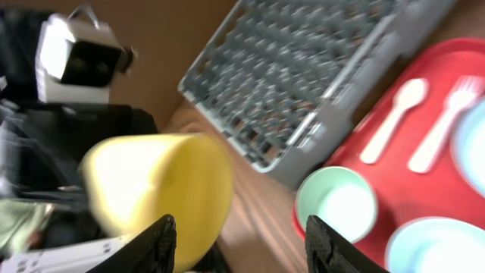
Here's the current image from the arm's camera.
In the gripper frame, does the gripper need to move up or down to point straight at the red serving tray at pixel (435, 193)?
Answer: down
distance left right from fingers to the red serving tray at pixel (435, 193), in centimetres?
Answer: right 26.6 centimetres
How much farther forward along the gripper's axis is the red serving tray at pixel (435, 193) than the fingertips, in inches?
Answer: 7.9 inches
